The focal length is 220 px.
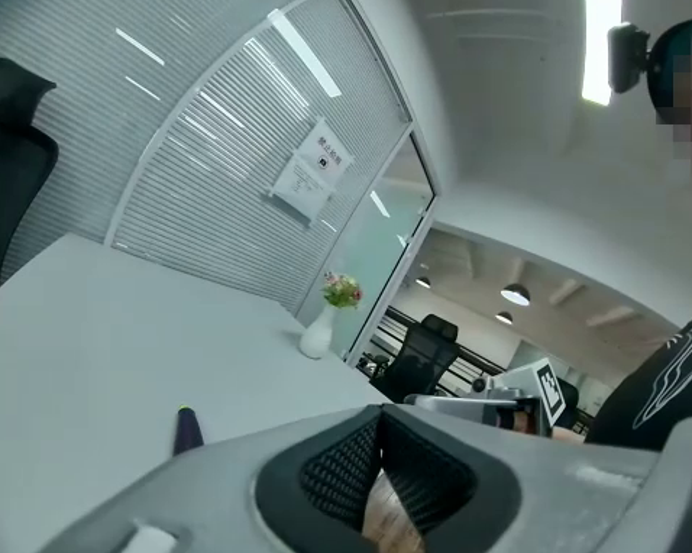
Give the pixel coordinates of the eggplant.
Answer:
(187, 430)

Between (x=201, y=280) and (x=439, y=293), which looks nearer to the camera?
(x=201, y=280)

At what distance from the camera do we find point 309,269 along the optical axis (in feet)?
4.791

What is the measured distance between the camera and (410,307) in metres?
5.976

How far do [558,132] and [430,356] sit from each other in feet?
9.444

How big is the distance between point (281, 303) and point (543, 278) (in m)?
5.564

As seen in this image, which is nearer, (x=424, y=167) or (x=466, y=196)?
(x=424, y=167)

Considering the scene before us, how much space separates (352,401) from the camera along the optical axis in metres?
0.582

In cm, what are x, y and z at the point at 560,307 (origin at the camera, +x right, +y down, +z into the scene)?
(577.6, 72.0, 415.6)

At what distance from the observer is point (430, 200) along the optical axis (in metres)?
2.358

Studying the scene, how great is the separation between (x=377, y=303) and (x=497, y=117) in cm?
268.3

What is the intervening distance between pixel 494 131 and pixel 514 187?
0.822 metres

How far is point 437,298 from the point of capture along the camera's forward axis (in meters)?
5.792

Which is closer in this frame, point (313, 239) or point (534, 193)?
point (313, 239)

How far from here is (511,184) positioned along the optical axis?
2080 mm

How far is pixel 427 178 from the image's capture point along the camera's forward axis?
2.158 meters

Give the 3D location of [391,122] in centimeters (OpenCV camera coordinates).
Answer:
(29.8, -116.7, 145.9)

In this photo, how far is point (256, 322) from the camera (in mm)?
840
